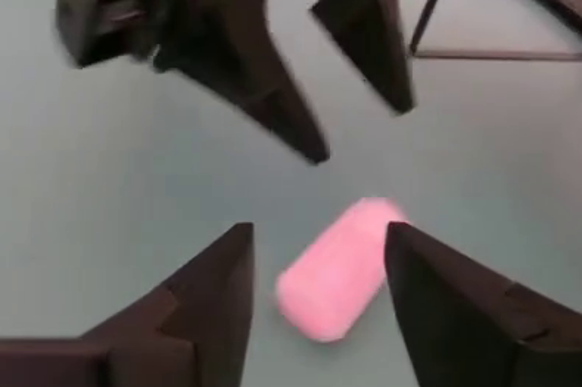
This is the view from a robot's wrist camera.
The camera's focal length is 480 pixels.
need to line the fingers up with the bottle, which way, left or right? right
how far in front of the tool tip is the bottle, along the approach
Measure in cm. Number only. 6.4
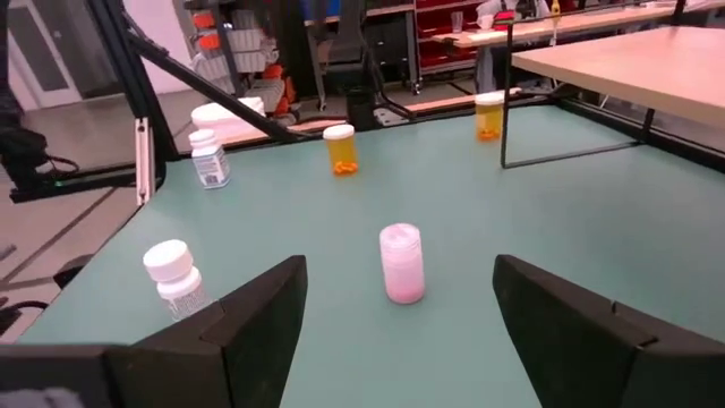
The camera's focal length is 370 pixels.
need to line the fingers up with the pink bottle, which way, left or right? right
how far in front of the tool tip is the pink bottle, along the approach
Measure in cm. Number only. 15.5
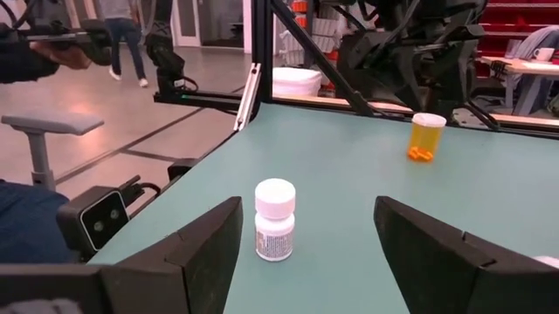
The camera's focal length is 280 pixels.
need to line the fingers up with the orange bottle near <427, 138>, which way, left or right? right
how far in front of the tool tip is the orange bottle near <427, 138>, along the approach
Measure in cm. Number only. 30.4
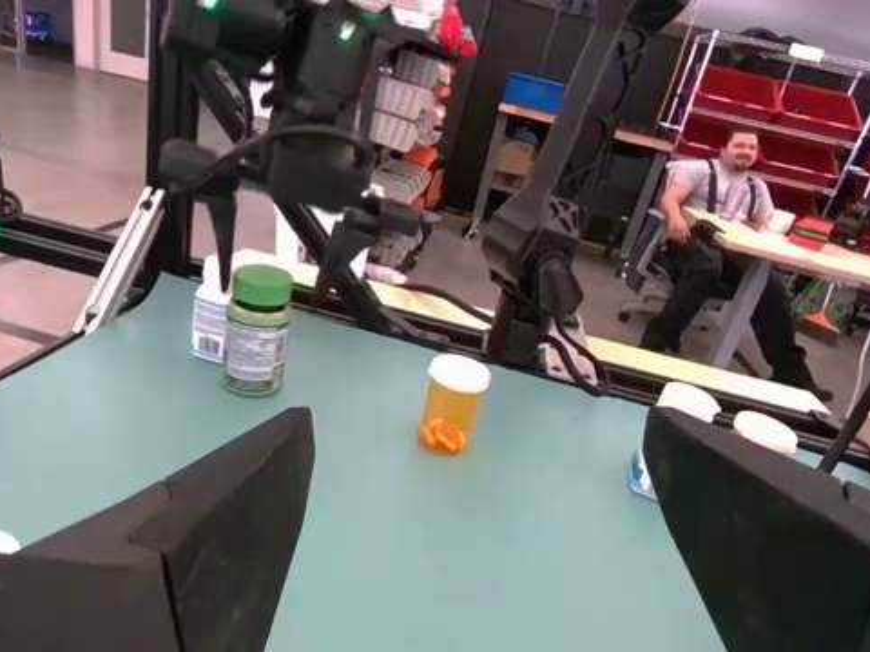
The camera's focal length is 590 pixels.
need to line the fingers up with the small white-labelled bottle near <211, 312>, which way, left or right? left
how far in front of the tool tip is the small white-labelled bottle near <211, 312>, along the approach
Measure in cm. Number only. 35.1
